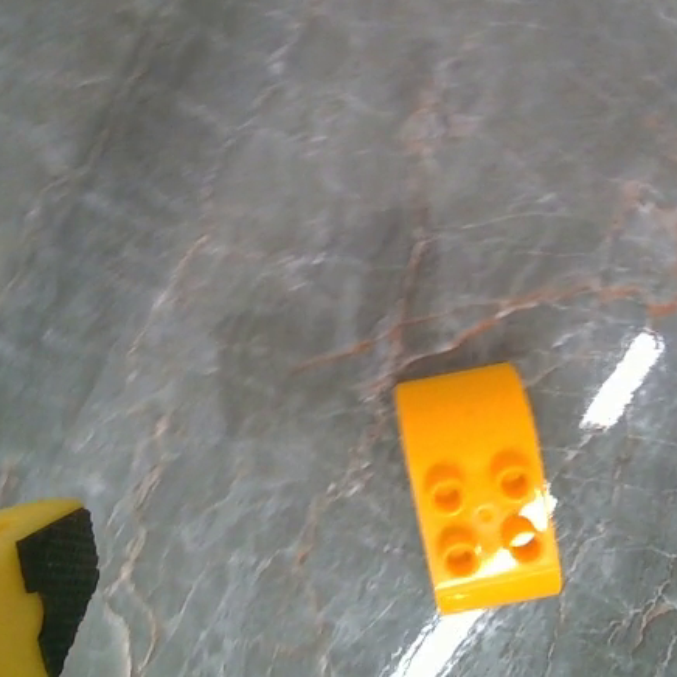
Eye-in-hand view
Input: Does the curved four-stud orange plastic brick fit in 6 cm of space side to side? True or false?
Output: True.
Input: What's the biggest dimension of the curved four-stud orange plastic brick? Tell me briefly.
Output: My estimate is 5.8 cm.
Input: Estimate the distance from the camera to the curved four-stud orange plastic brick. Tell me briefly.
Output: Somewhere near 14.5 cm.
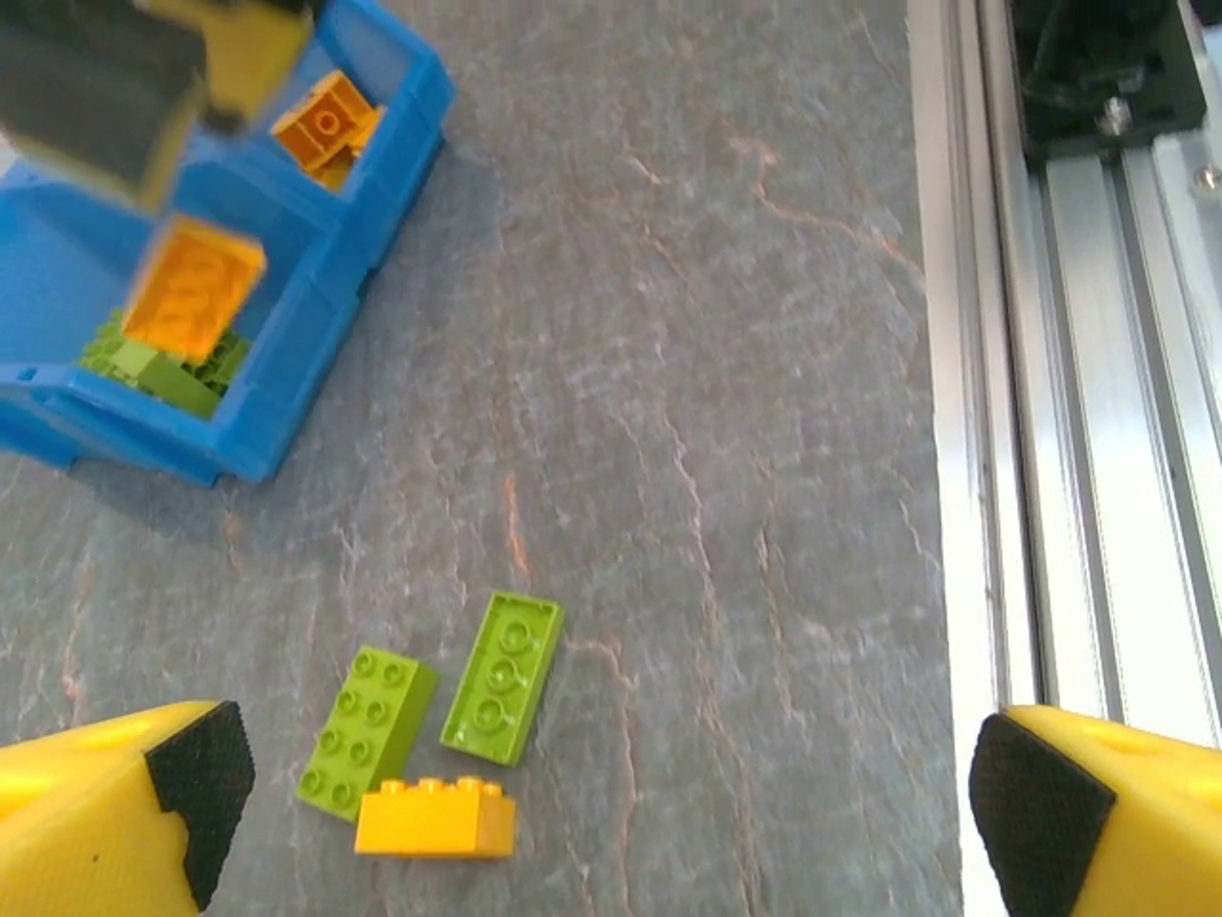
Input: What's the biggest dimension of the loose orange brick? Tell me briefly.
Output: My estimate is 5.6 cm.
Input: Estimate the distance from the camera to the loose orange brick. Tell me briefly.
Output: Somewhere near 26.0 cm.
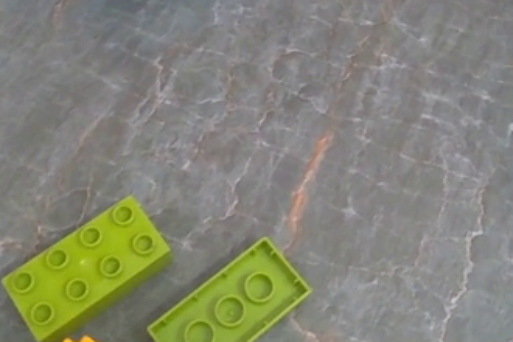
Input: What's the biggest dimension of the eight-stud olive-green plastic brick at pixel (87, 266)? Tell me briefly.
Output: My estimate is 6.3 cm.
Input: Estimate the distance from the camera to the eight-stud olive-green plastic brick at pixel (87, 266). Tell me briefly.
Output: Somewhere near 25.5 cm.
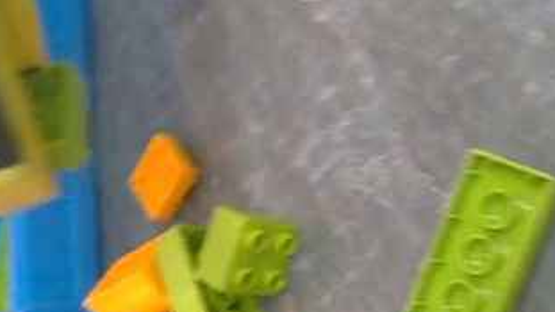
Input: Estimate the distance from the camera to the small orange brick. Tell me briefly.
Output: Somewhere near 34.6 cm.
